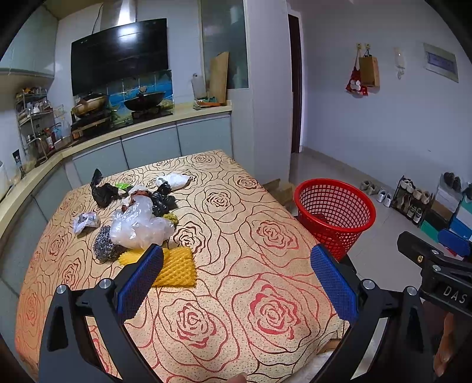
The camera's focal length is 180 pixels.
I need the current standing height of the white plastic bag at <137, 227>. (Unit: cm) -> It's 8.9 cm tall.
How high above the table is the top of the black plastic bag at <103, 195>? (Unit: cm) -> Its top is 7.7 cm up.
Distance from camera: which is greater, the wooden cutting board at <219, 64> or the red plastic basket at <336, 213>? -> Probably the wooden cutting board.
